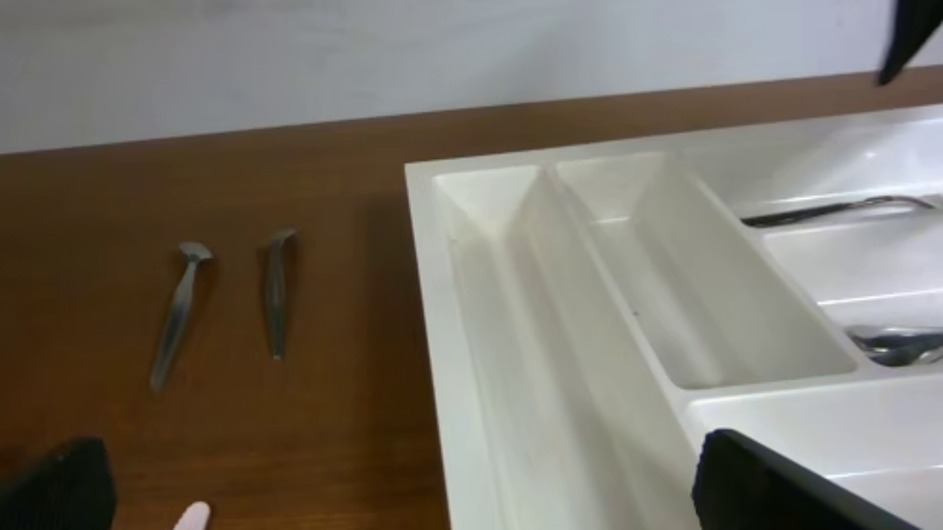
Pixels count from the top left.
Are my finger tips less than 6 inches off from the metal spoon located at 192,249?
No
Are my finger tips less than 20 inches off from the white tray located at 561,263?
Yes
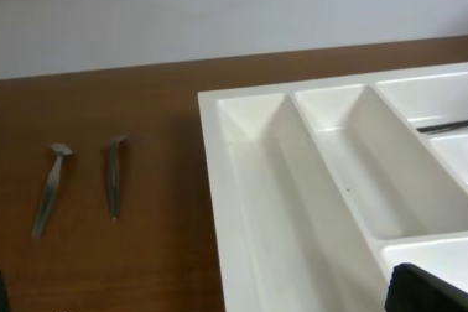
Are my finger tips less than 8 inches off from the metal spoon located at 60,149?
No
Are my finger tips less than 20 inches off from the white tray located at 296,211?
Yes
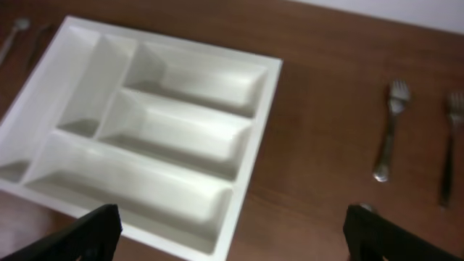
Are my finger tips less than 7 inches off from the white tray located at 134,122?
No
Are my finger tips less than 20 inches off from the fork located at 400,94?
Yes
